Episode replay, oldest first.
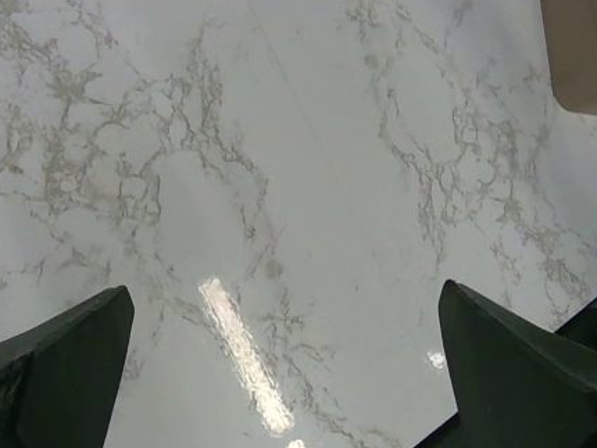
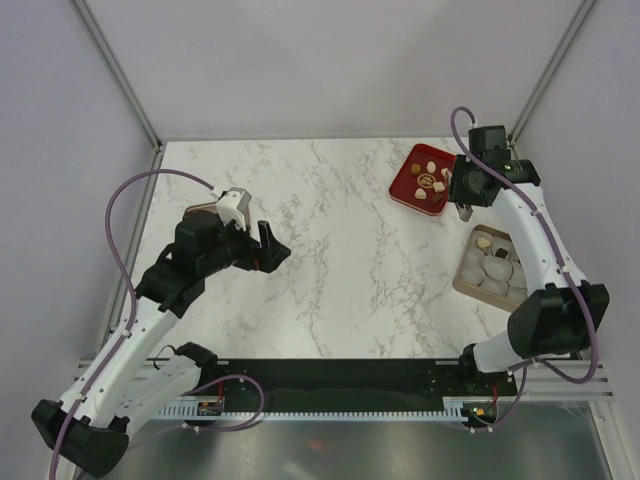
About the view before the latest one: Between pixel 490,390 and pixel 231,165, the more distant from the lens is pixel 231,165.
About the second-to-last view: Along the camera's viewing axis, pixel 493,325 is 11.0 centimetres out.
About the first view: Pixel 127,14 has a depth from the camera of 37.0 centimetres.
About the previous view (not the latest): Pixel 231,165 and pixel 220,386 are 15.0 centimetres apart.
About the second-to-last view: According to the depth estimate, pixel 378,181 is 43.2 centimetres from the camera.
